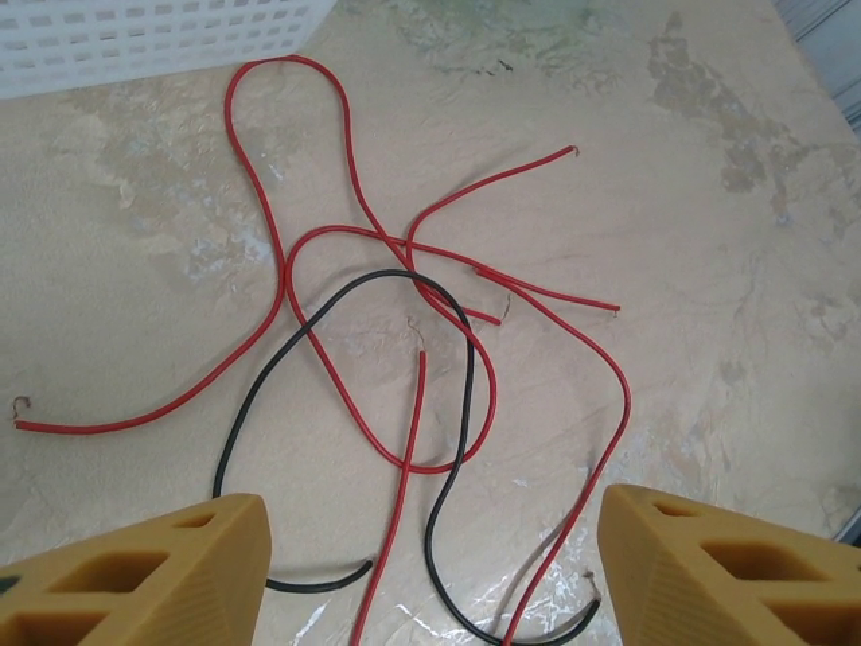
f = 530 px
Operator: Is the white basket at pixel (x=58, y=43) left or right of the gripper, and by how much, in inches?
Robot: Something like 5.6 in left.
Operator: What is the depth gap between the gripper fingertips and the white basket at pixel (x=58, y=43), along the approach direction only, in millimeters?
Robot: About 155 mm.
